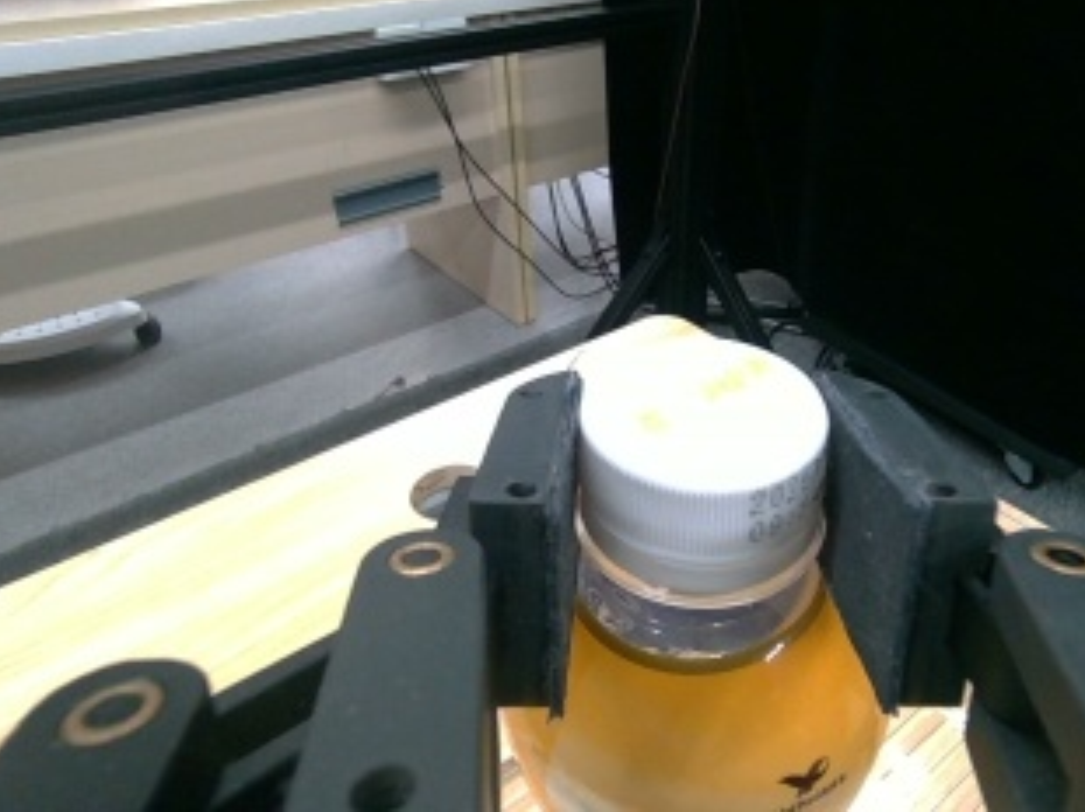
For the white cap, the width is 2.7 cm.
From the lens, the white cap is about 9.1 cm away.
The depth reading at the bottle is 8.6 cm.
